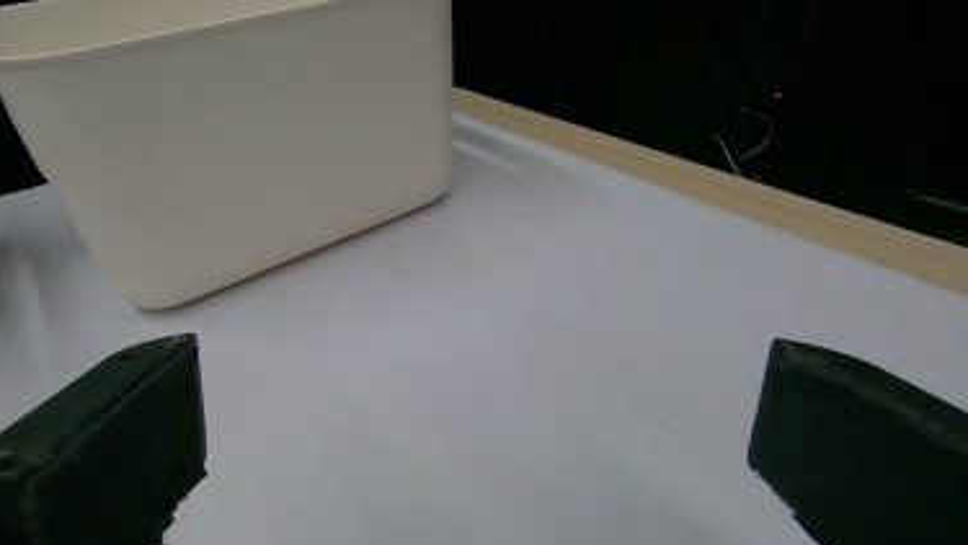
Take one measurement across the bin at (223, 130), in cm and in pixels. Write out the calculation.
Actual span ≈ 24.4 cm
Edges: (32, 154), (453, 154)
Apparent span = 453 - 32 = 421 px
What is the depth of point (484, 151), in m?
0.473
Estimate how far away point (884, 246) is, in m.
0.344
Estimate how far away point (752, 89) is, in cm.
142.6
